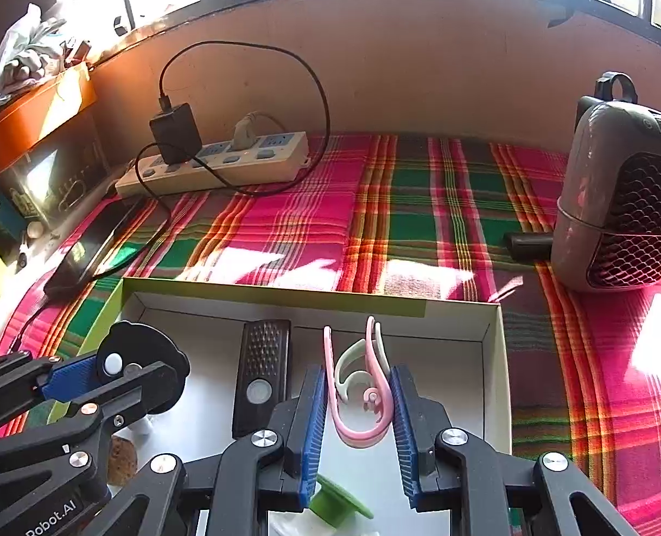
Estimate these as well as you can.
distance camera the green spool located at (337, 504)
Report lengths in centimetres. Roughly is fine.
11 cm
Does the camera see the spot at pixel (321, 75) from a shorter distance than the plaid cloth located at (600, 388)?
no
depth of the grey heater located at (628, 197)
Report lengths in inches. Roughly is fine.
5 in
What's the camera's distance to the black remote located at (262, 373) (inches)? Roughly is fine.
6 in
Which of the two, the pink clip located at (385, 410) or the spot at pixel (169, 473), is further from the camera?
the pink clip located at (385, 410)
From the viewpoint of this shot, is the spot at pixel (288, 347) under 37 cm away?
yes
